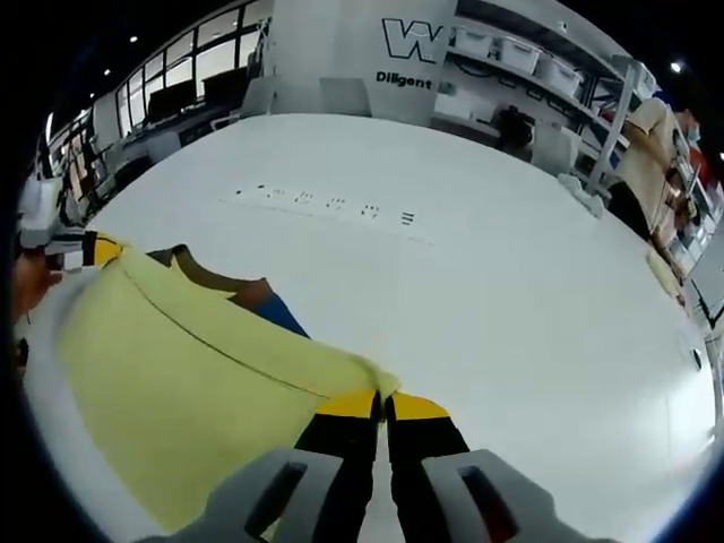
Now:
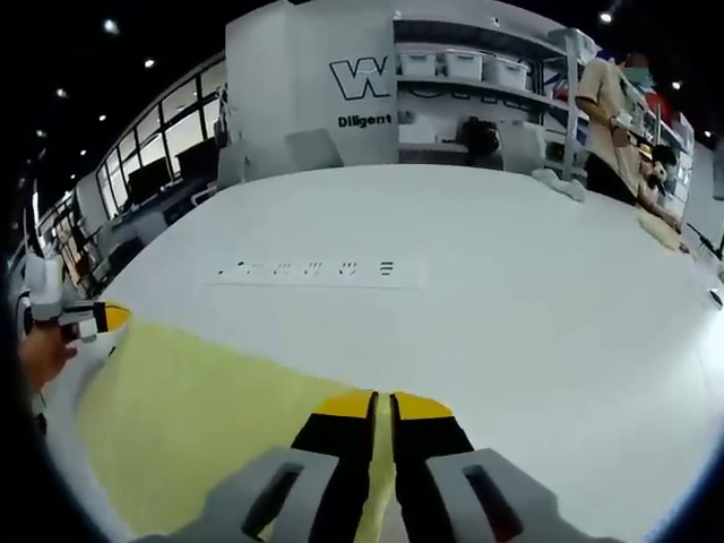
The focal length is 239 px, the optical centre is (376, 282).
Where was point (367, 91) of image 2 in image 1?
[413, 53]
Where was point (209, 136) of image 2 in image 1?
[242, 65]
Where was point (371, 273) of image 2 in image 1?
[391, 219]
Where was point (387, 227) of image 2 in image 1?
[412, 183]
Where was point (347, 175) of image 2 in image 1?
[376, 127]
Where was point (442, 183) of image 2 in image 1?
[471, 158]
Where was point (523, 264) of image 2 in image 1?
[532, 252]
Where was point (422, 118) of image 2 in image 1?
[463, 93]
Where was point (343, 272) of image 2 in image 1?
[365, 213]
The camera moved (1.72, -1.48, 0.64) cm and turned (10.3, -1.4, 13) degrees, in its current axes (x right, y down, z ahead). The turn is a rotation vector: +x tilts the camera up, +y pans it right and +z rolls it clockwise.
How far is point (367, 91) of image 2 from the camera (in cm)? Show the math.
Match in image 1: (413, 53)
Lens distortion: too large to triangulate
Depth by eye ≈ 174.0 cm
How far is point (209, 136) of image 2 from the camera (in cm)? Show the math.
Match in image 1: (242, 65)
Lens distortion: too large to triangulate
Depth by eye ≈ 229.0 cm
